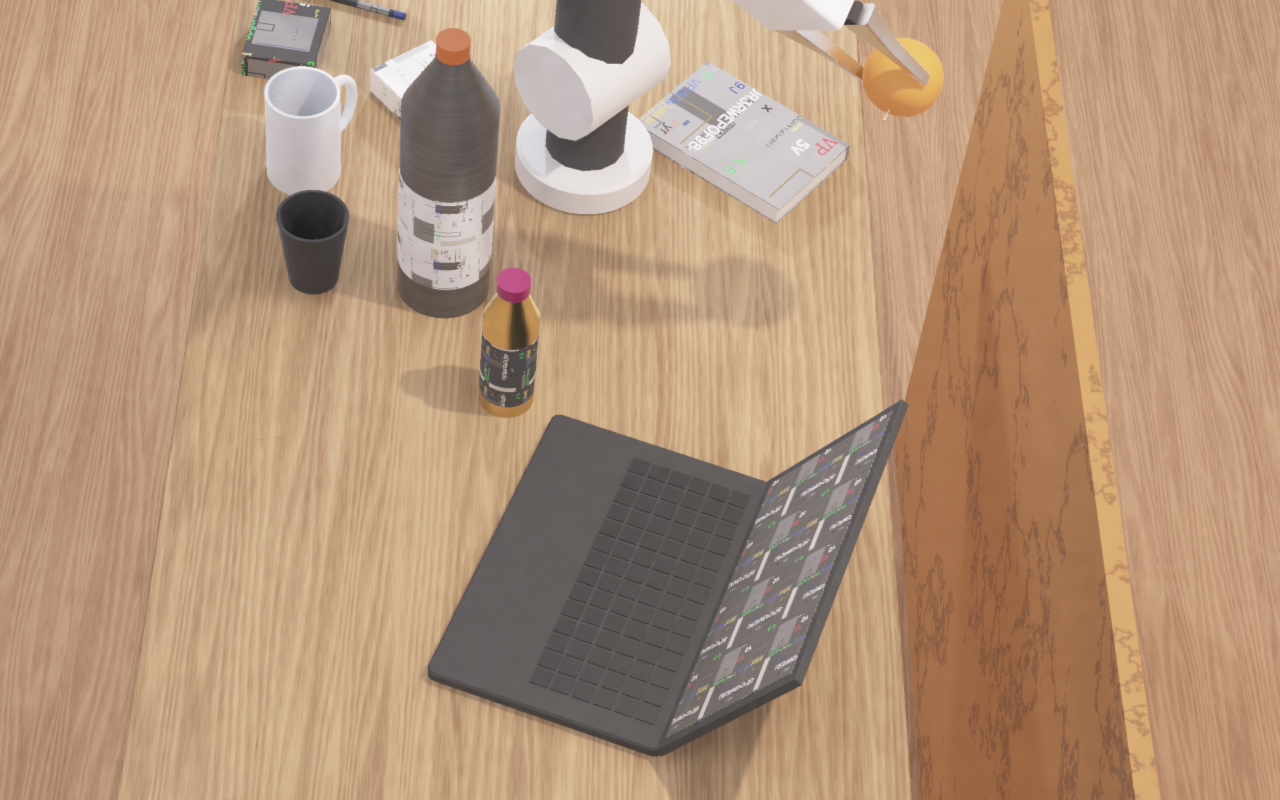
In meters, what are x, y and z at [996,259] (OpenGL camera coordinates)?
(0.375, 0.148, -2.834)

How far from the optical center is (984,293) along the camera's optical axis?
2891mm

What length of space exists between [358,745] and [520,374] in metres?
0.386

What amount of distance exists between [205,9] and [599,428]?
1638 mm

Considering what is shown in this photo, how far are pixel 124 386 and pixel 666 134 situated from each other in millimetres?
1011

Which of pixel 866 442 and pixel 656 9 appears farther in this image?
pixel 656 9

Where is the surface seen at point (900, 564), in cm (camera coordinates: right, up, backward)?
(32.1, -20.2, -331.9)

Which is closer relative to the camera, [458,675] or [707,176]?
[458,675]

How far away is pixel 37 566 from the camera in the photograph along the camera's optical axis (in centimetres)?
320.8

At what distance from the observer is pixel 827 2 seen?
216.8cm

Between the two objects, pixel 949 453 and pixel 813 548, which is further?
pixel 949 453

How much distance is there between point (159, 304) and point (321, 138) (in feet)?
3.232

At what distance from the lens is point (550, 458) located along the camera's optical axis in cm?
241.9

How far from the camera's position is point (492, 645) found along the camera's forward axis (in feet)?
7.488

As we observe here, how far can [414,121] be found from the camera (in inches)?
92.92

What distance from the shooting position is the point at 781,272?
8.555ft

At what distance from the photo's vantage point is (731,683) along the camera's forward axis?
2186 millimetres

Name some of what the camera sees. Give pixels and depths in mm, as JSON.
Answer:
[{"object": "bottle", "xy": [509, 347], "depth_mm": 2386}, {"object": "mug", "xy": [305, 128], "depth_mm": 2550}]
